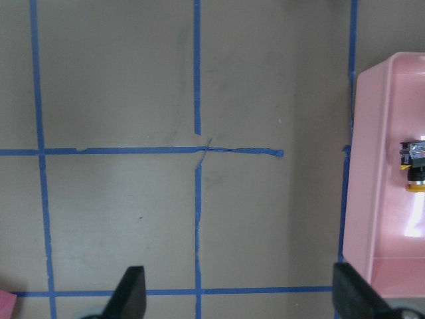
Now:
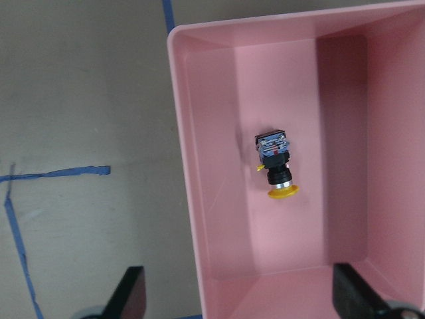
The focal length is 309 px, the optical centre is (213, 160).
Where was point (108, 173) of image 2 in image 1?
[281, 155]
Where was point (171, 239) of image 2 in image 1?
[318, 216]
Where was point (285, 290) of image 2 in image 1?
[409, 269]
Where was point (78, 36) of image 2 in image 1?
[283, 49]
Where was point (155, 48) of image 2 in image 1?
[338, 66]
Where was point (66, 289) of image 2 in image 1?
[225, 247]
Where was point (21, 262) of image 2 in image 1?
[195, 219]
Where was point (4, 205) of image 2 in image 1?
[196, 169]
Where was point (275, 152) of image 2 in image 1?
[421, 156]
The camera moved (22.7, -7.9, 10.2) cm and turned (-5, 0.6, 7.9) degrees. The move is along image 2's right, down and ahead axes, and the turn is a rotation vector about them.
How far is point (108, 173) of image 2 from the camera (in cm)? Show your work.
Match in image 1: (281, 155)
Lens distortion: small
With the camera's turn undone = (281, 155) rotated by (5, -0.6, -7.9) degrees = (275, 119)
Parallax in x = 275 − 108 = 167 px
Pixels from centre = 275 − 213 = 62 px
Depth = (focal length × move right − pixels from centre × move ahead) ÷ parallax = (309 × 22.7 − 62 × 10.2) ÷ 167 = (7014.3 − 632.4) ÷ 167 = 6381.9 ÷ 167 = 38.2 cm
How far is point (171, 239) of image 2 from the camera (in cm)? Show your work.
Match in image 1: (318, 216)
Lens distortion: small
With the camera's turn undone = (318, 216) rotated by (5, -0.6, -7.9) degrees = (318, 174)
Parallax in x = 318 − 171 = 147 px
Pixels from centre = 318 − 213 = 105 px
Depth = (focal length × move right − pixels from centre × move ahead) ÷ parallax = (309 × 22.7 − 105 × 10.2) ÷ 147 = (7014.3 − 1071) ÷ 147 = 5943.3 ÷ 147 = 40.4 cm
